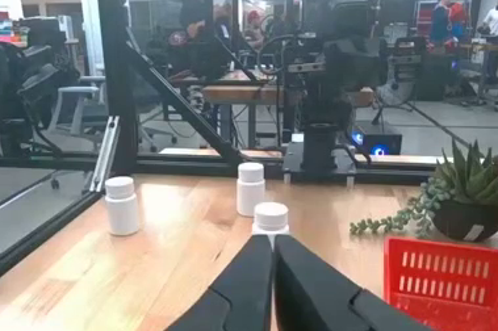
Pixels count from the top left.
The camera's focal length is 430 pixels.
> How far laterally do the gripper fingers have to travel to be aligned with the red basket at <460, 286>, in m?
right by 0.205 metres
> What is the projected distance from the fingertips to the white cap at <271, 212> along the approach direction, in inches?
12.5 inches
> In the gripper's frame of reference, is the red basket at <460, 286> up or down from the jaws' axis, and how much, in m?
down by 0.166 metres
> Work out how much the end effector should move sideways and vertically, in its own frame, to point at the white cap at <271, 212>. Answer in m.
right by 0.031 metres, down by 0.120 metres
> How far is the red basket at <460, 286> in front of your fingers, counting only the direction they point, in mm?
247 millimetres
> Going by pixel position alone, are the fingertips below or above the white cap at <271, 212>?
below
